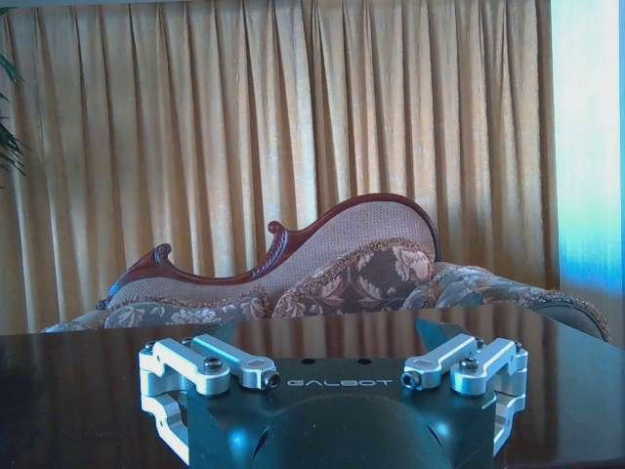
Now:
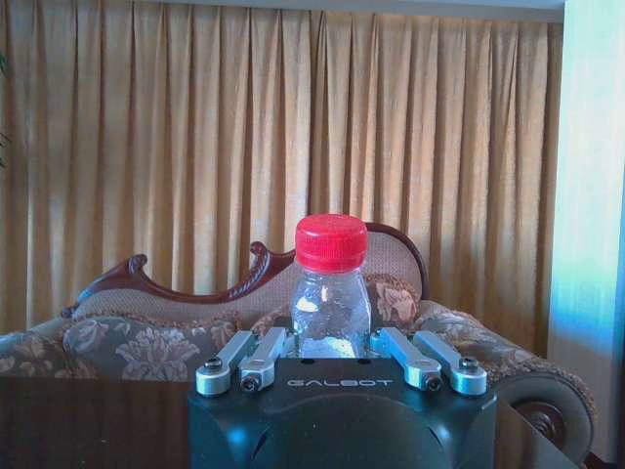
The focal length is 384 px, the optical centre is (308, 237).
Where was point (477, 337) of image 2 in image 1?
[493, 283]
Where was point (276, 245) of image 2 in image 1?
[292, 224]
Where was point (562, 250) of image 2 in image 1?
[567, 202]
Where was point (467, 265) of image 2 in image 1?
[475, 229]
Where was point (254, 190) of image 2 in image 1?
[263, 175]
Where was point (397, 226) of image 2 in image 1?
[405, 195]
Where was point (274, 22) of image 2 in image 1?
[268, 11]
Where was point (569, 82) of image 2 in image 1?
[560, 39]
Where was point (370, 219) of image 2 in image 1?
[378, 191]
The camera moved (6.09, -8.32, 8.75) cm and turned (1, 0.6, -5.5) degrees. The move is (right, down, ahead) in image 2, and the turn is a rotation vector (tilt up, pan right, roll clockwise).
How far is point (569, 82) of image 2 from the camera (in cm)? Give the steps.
In image 1: (560, 39)
Lens distortion: small
With the camera's turn undone = (560, 39) rotated by (-1, -0.6, 5.5) degrees = (569, 73)
Shift in y = 73 - 82 = -9 px, too small to triangulate
Depth ≈ 191.1 cm
